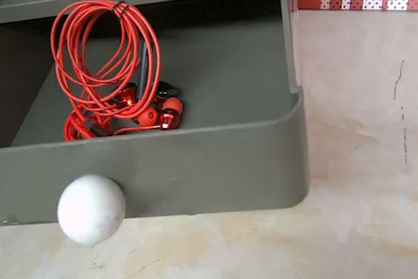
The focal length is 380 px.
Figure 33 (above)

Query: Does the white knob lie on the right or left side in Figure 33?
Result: Left.
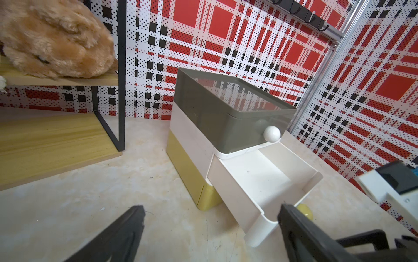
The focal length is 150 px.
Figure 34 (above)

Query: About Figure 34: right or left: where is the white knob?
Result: Right.
